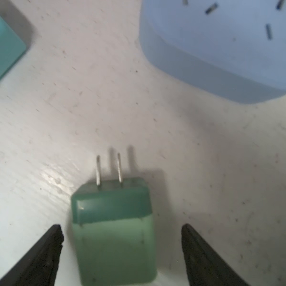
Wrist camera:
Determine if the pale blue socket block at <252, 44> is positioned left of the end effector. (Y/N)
N.

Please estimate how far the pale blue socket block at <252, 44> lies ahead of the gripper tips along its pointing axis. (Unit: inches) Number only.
0.9

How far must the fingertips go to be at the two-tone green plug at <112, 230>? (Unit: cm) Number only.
1.6

